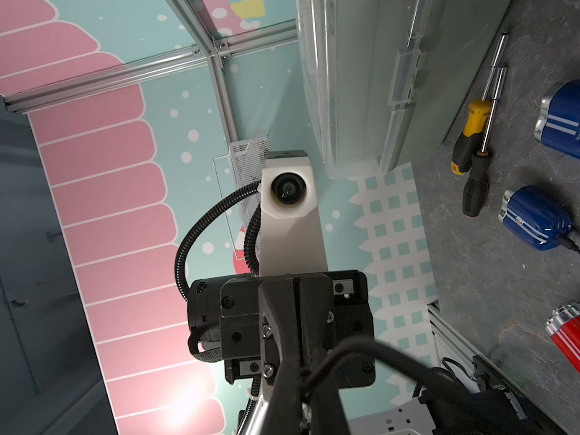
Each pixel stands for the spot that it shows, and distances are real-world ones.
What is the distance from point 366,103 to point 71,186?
2.673ft

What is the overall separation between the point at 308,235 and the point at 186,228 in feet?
2.15

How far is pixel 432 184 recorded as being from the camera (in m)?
0.57

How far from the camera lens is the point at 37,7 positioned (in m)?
0.52

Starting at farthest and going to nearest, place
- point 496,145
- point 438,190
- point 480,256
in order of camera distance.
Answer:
point 438,190 > point 480,256 > point 496,145

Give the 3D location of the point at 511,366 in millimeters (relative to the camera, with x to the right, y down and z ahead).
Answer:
(361, 226, 439)

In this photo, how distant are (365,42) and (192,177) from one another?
0.57m

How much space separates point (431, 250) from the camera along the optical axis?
65.6 cm

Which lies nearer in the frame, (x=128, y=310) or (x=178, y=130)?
(x=178, y=130)

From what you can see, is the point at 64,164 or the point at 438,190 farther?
the point at 64,164

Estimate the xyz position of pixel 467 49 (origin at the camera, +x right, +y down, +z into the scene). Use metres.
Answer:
(0.213, -0.187, 0.327)

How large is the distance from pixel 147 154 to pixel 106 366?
0.58m

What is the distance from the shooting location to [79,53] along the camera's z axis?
65.5 cm

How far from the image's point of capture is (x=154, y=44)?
2.233 ft

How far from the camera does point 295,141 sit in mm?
743

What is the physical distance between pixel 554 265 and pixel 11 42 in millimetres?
978

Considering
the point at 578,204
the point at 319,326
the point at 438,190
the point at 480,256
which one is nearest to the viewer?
the point at 319,326

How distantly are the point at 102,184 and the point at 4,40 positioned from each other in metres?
0.32

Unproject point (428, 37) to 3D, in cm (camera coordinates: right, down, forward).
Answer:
(14.9, -18.0, 29.6)

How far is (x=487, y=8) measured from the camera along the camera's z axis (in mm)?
290

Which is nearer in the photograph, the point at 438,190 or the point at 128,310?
the point at 438,190

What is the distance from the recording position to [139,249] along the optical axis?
2.611 feet

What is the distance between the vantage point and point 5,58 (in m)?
0.62
